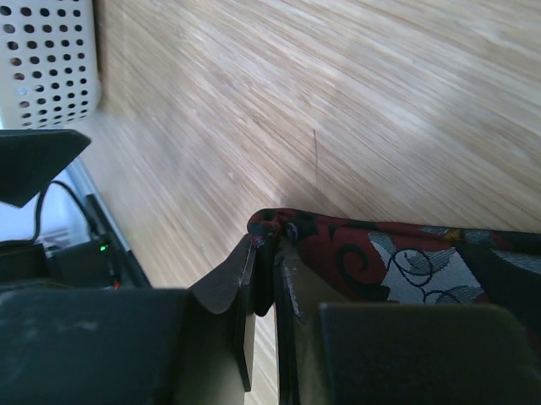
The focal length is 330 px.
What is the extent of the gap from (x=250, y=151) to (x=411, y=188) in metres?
0.085

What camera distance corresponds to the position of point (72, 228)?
0.627 metres

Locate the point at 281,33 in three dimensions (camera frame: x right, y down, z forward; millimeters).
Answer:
(4, -69, 134)

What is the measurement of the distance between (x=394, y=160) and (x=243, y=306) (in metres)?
0.069

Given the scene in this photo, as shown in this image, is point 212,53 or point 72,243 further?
point 72,243

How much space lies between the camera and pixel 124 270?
14.92 inches

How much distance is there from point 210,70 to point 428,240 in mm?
140

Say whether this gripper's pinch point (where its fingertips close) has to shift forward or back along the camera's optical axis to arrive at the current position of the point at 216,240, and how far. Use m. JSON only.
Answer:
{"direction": "forward", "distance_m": 0.067}

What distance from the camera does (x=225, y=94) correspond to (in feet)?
0.565

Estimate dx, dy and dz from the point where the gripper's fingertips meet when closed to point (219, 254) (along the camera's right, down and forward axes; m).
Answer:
(-0.032, 0.016, 0.069)

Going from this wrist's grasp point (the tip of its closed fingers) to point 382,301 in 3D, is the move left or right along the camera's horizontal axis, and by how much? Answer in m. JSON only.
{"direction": "right", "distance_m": 0.040}

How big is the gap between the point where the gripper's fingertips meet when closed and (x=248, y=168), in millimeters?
43

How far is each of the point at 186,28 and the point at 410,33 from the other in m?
0.135

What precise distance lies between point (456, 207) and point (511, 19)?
0.163ft

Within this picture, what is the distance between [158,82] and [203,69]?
61 mm

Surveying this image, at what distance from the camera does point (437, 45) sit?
0.092 m

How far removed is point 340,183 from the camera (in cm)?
12.9

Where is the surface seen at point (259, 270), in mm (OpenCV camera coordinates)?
(-4, 24, 118)

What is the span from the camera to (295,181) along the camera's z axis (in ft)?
0.484

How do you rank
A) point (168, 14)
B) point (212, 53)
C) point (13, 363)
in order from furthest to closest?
1. point (168, 14)
2. point (212, 53)
3. point (13, 363)

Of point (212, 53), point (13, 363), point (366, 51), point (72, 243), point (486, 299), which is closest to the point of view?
point (13, 363)

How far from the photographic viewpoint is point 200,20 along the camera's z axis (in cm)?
17.4

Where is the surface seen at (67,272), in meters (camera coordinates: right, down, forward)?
(-0.227, 0.079, 0.364)

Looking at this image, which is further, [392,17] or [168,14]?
[168,14]

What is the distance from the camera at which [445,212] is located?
0.332 feet

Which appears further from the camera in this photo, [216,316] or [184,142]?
[184,142]

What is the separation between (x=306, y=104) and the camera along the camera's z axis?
0.133 metres
